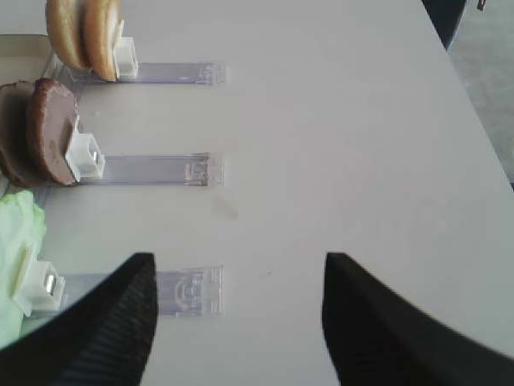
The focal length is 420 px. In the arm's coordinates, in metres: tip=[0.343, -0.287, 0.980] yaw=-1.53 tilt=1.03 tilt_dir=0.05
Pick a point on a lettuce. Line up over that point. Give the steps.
Lettuce: pixel (2, 268)
Going straight down, the gripper lands: below the image
Error right in the image ≈ -0.152 m
Error up in the image ≈ 0.071 m
Image right, in the arm's axes = (cos(yaw), sin(yaw)) = (cos(-1.53), sin(-1.53)) = (0.041, -0.999)
Image up, in the arm's axes = (-sin(yaw), cos(yaw)) = (0.999, 0.041)
Move = error right * image right + error up * image up = -0.152 * (0.041, -0.999) + 0.071 * (0.999, 0.041) = (0.065, 0.155) m
Goal = tip + move = (0.343, -0.287) + (0.065, 0.155) = (0.408, -0.132) m
Length of the move = sqrt(0.065^2 + 0.155^2) = 0.168 m
Already lined up (within 0.02 m)? 0.168 >= 0.02, so no
